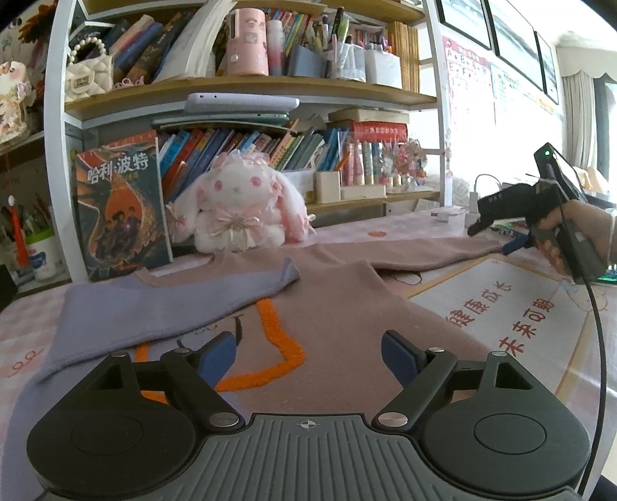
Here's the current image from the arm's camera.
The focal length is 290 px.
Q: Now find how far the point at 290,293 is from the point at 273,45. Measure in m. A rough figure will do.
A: 0.52 meters.
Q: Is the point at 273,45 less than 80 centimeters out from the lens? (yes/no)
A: Yes.
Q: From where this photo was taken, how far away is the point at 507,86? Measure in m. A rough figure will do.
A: 1.24 meters.
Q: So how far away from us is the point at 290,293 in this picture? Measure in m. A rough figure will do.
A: 0.30 meters.
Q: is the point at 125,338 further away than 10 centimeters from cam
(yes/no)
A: Yes.
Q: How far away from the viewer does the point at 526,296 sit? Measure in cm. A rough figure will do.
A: 27 centimeters.
